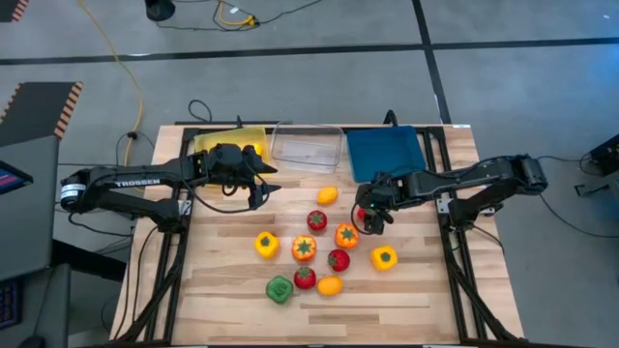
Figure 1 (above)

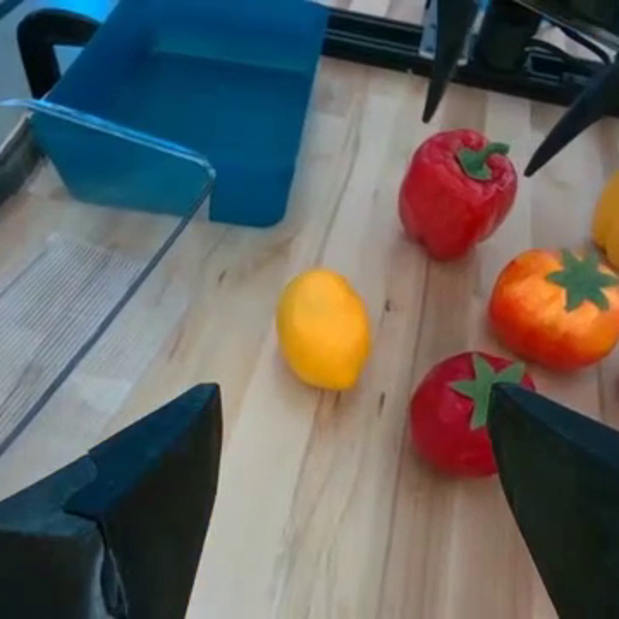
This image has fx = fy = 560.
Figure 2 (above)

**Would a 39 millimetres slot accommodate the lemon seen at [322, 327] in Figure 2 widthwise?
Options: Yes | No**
No

